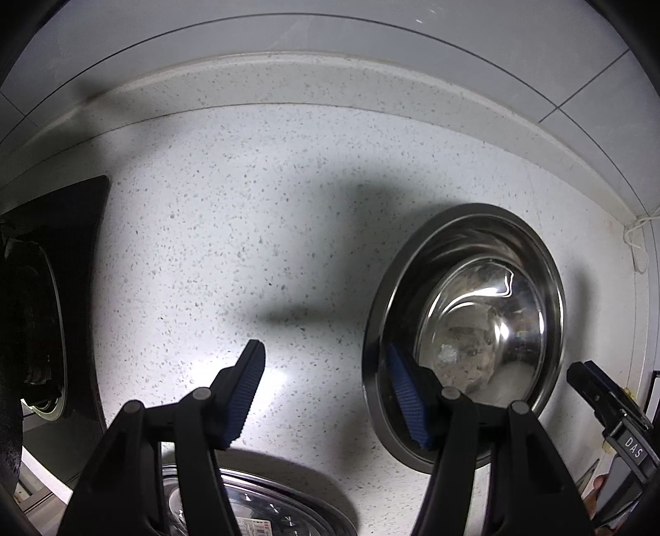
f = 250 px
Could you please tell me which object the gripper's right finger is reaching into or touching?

The round, shiny bowl

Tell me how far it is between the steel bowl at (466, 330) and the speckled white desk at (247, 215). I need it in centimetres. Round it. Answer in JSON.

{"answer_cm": 18}

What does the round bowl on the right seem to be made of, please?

Shiny metal, likely stainless steel

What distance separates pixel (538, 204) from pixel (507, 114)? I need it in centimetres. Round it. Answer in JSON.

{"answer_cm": 11}

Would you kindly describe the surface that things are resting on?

A white speckled countertop

